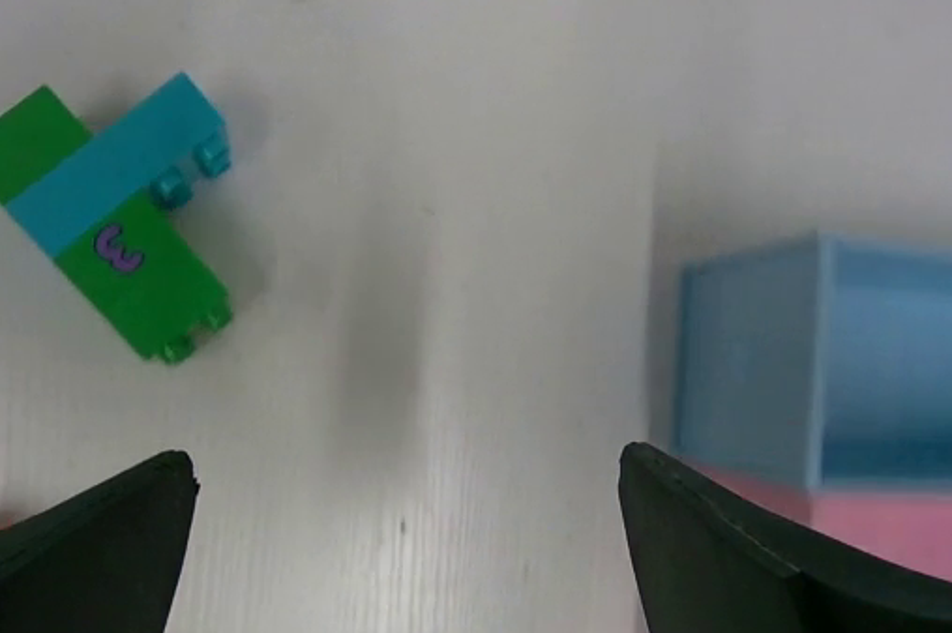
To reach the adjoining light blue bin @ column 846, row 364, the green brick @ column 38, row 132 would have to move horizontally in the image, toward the right.
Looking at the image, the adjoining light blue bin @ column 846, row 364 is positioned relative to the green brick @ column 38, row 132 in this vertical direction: down.
